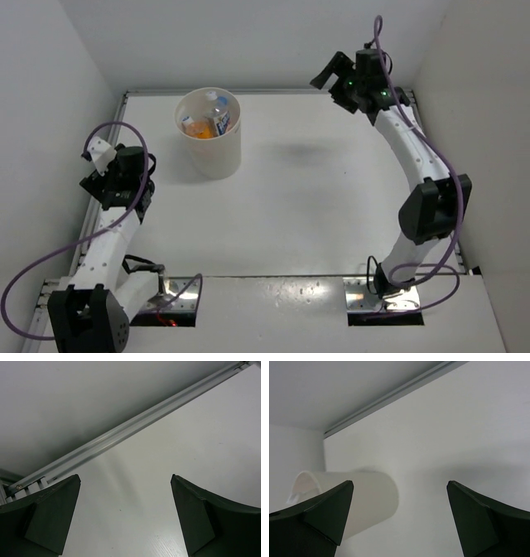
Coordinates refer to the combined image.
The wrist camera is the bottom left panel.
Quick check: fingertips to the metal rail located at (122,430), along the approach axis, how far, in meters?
The metal rail located at (122,430): 0.240 meters.
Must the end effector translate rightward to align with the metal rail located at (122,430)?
Nope.
